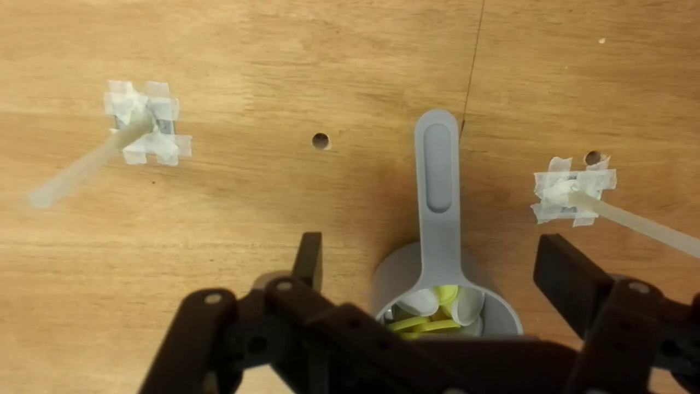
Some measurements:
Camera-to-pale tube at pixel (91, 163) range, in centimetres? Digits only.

16.9

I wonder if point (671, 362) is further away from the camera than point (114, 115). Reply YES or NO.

NO

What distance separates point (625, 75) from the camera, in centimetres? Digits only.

21.6

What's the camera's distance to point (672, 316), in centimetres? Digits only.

11.1

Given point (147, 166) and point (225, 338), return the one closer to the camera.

point (225, 338)

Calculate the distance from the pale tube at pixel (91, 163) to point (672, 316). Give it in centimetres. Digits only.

21.2

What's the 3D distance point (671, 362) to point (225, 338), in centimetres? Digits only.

12.4

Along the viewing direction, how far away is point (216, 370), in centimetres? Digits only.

8.9

